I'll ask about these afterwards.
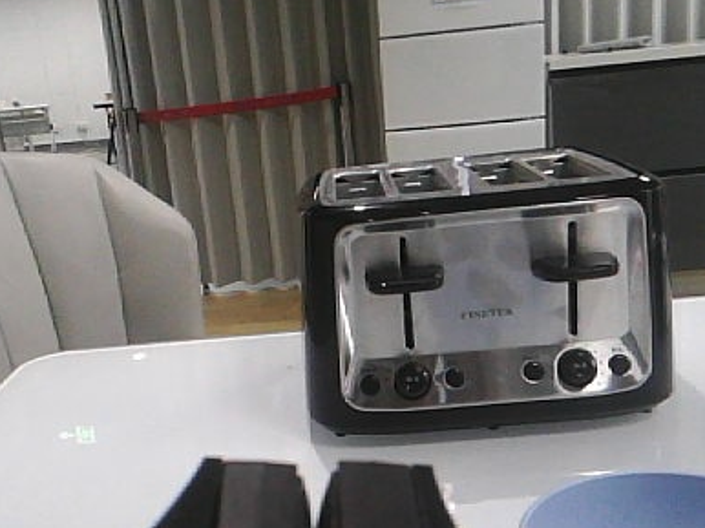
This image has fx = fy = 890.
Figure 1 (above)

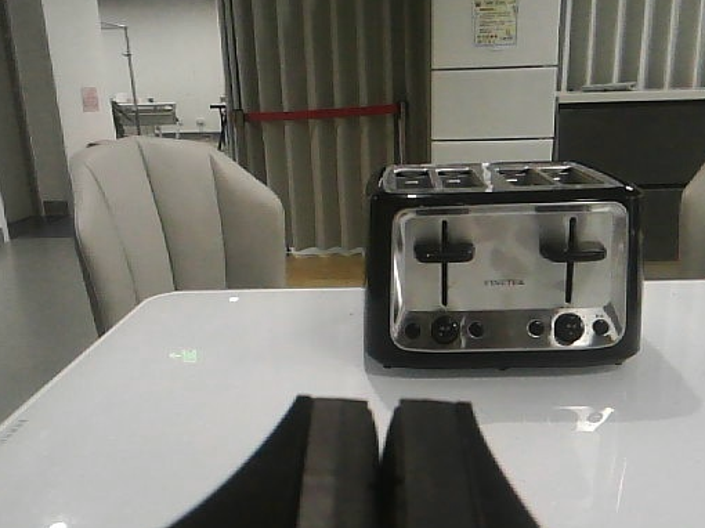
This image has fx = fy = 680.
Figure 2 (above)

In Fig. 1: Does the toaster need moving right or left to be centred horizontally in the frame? left
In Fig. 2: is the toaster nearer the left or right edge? right
